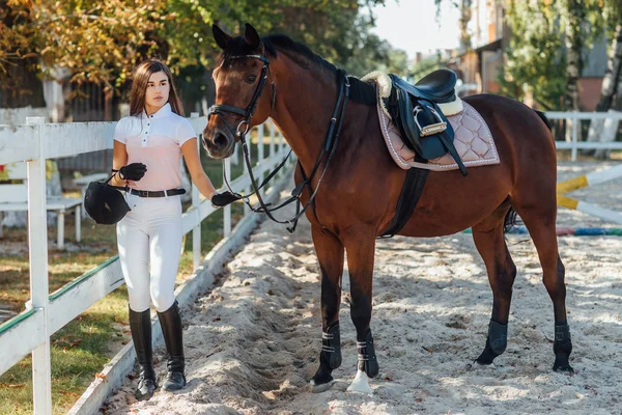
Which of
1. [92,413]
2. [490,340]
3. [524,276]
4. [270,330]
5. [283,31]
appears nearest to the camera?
[92,413]

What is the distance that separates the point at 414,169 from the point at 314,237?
694mm

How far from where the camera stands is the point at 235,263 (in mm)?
8492

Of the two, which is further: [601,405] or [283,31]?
[283,31]

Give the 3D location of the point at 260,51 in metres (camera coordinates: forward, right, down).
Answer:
(4.32, -0.26, -0.81)

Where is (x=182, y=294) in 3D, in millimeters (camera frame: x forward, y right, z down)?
(6660, -1020, 689)

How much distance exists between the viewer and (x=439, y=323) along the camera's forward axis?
6.13m

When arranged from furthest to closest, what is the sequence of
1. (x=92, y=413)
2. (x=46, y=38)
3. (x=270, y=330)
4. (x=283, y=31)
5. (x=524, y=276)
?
(x=283, y=31), (x=46, y=38), (x=524, y=276), (x=270, y=330), (x=92, y=413)

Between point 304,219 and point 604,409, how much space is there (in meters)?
8.44

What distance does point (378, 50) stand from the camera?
34.8 m

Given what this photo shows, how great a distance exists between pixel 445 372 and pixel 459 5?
21.7 ft

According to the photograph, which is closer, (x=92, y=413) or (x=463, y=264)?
(x=92, y=413)

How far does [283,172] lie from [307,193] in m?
14.7

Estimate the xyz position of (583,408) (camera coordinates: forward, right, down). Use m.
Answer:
(4.38, 1.42, 1.05)

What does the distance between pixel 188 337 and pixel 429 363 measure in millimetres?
1642

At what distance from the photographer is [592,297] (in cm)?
691

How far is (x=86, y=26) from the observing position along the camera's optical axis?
9.71 m

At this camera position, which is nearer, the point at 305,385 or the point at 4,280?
the point at 305,385

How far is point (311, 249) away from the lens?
32.4 ft

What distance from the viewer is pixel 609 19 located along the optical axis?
21.4 meters

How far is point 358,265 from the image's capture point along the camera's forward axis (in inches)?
181

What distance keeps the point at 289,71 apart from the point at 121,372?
2.00m

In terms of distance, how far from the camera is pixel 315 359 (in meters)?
5.38
